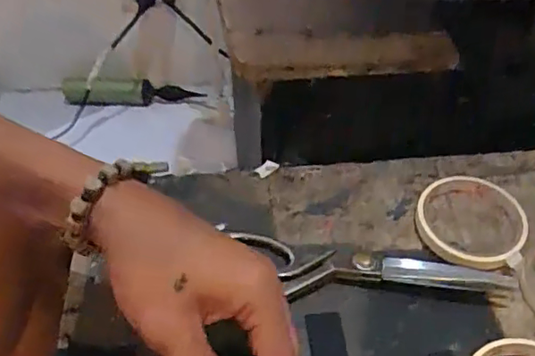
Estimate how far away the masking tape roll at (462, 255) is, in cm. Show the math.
Edge pixels: (415, 222), (528, 222)
Real span ≈ 9.3 cm
Span in pixels = 528 - 415 = 113 px
Focal length ≈ 570 px
Depth = focal length × real span / span in pixels = 570 × 9.3 / 113 = 46.9 cm
